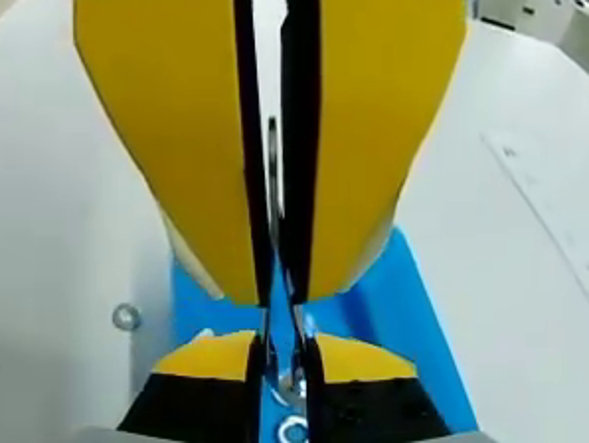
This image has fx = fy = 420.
<question>depth of the spot at pixel (376,141)
No need to be exact. Spell it out.</question>
<answer>Five centimetres.</answer>
<question>Which object, the spot at pixel (103,422) or the spot at pixel (56,277), has more distance to the camera?</question>
<answer>The spot at pixel (56,277).</answer>
<question>how far away is the spot at pixel (396,370) from the camera in this shot
No need to be exact. Spell it out.</question>
<answer>Nine centimetres.</answer>
<question>For the spot at pixel (510,50) and the spot at pixel (483,354), which is farther from the camera?</question>
<answer>The spot at pixel (510,50).</answer>
<question>Is the spot at pixel (111,418) nearer than 13 centimetres to the camera or not? Answer yes or no.</question>
<answer>No.</answer>
<question>Please determine how far apart the spot at pixel (376,141) and the spot at pixel (396,370) are. No need to be exact. Spell it out.</question>
<answer>Six centimetres.</answer>
